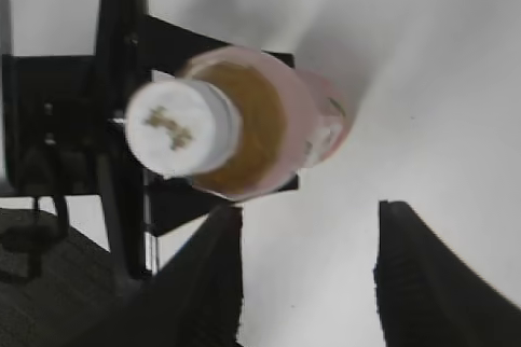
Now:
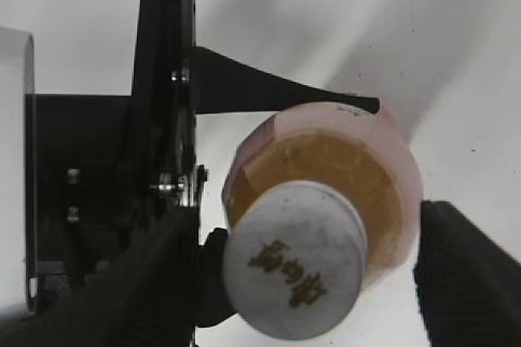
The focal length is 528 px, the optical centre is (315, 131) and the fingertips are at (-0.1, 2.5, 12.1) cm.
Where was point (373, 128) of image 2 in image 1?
[264, 60]
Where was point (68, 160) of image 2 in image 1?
[45, 98]
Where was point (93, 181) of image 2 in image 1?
[62, 111]
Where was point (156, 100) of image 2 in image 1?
[112, 57]
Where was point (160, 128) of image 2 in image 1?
[116, 80]
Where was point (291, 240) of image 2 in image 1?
[168, 104]
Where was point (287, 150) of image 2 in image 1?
[198, 70]
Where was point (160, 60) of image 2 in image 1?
[117, 28]
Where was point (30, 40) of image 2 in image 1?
out of view
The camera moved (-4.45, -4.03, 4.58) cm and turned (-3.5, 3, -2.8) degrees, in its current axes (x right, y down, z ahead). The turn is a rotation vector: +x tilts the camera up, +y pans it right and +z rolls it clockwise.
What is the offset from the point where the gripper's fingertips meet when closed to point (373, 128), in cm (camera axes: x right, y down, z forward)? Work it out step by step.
In image 1: (264, 60)
Lens distortion: small
Corrected for the turn = (264, 60) rotated by (3.5, -3, 2.8) degrees = (240, 23)
Disparity in x = 240 - 373 = -133 px
Pixels from centre = 240 - 315 = -75 px
Depth = (focal length * move right - pixels from centre * move ahead) / disparity = (528 * (-4.45) - (-75) * 4.58) / (-133) = (-2349.6 - (-343.5)) / (-133) = -2006.1 / (-133) = 15.1 cm
Right of the camera = (x - centre x) * depth / focal length = (373 - 315) * 15.1 / 528 = 1.7 cm
Down from the camera = (y - centre y) * depth / focal length = (128 - 131) * 15.1 / 528 = -0.1 cm
From the fingertips = (right, down, depth) - fingertips = (1.7, -0.1, 15.1) - (-0.1, 2.5, 12.1) = (1.8, -2.6, 3.0) cm
If I closed now, would that point be between the fingertips? no
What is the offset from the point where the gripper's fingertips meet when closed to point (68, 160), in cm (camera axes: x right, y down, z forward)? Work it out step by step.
In image 1: (45, 98)
Lens distortion: small
Corrected for the turn = (45, 98) rotated by (3.5, -3, 2.8) degrees = (10, 50)
Disparity in y = 50 - 160 = -110 px
Pixels from centre = 50 - 131 = -81 px
Depth = (focal length * move down - pixels from centre * move ahead) / disparity = (528 * (-4.03) - (-81) * 4.58) / (-110) = (-2127.84 - (-370.98)) / (-110) = -1756.86 / (-110) = 16.0 cm
Right of the camera = (x - centre x) * depth / focal length = (68 - 315) * 16.0 / 528 = -7.5 cm
Down from the camera = (y - centre y) * depth / focal length = (160 - 131) * 16.0 / 528 = 0.9 cm
From the fingertips = (right, down, depth) - fingertips = (-7.5, 0.9, 16.0) - (-0.1, 2.5, 12.1) = (-7.4, -1.6, 3.9) cm
If I closed now, would that point be between the fingertips? no
